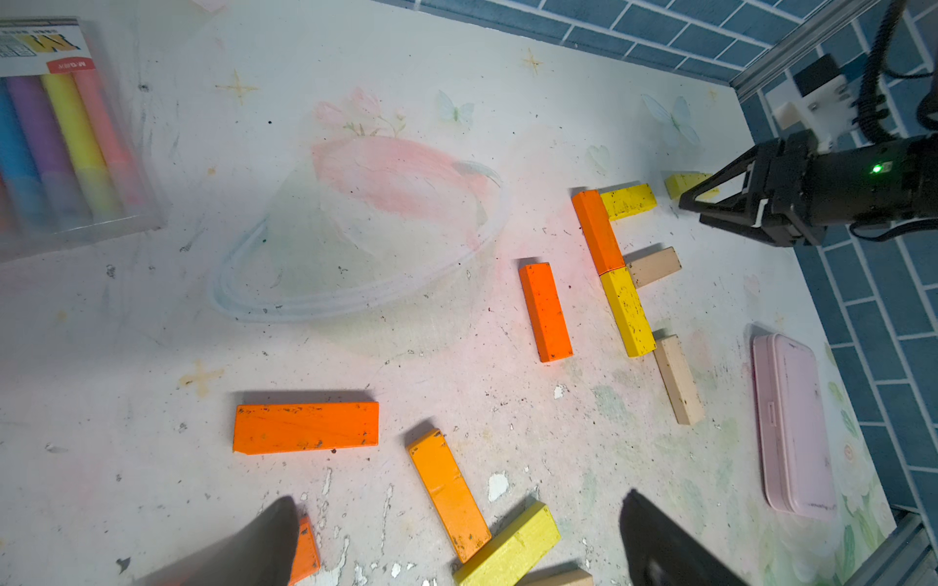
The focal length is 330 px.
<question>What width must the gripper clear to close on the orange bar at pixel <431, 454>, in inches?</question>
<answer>It measures about 1.1 in.</answer>
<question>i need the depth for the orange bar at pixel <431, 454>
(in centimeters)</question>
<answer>The depth is 24.7 cm.</answer>
